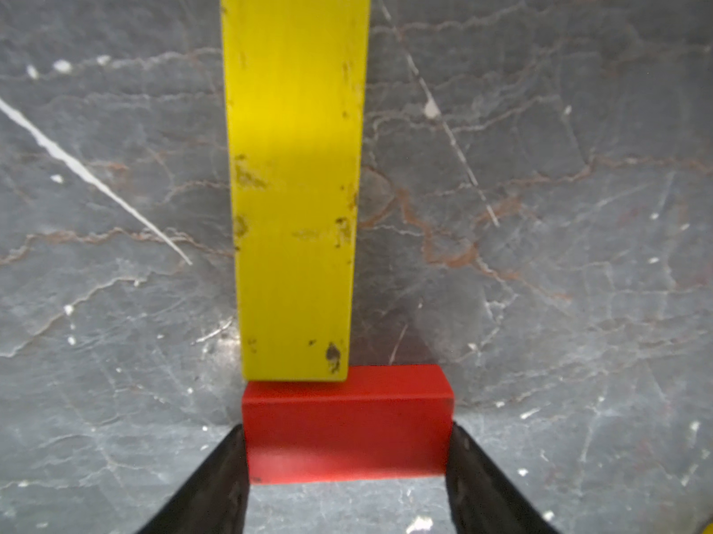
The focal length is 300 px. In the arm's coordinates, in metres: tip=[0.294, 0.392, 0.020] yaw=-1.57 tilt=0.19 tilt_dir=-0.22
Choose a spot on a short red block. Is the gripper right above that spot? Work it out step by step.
Short red block: pixel (347, 425)
Spot straight below the gripper: (356, 438)
Gap right in the image ≈ -0.003 m
Gap up in the image ≈ 0.014 m
Image right, in the arm's axes = (cos(yaw), sin(yaw)) = (cos(-1.57), sin(-1.57)) = (0.001, -1.000)
Image up, in the arm's axes = (-sin(yaw), cos(yaw)) = (1.000, 0.001)
Move = gap right × image right + gap up × image up = -0.003 × (0.001, -1.000) + 0.014 × (1.000, 0.001) = (0.014, 0.003) m
Goal = tip + move = (0.294, 0.392) + (0.014, 0.003) = (0.308, 0.395) m
Length of the move = √(0.014² + 0.003²) = 0.014 m
Lined up (within 0.02 m)? 0.014 < 0.02, so yes
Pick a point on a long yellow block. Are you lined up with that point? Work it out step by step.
Long yellow block: pixel (294, 186)
Spot straight below the gripper: (356, 438)
Gap right in the image ≈ -0.014 m
Gap up in the image ≈ 0.073 m
Image right, in the arm's axes = (cos(yaw), sin(yaw)) = (cos(-1.57), sin(-1.57)) = (0.001, -1.000)
Image up, in the arm's axes = (-sin(yaw), cos(yaw)) = (1.000, 0.001)
Move = gap right × image right + gap up × image up = -0.014 × (0.001, -1.000) + 0.073 × (1.000, 0.001) = (0.073, 0.014) m
Goal = tip + move = (0.294, 0.392) + (0.073, 0.014) = (0.367, 0.406) m
Length of the move = √(0.073² + 0.014²) = 0.074 m
Lined up (within 0.02 m)? 0.074 ≥ 0.02, so no
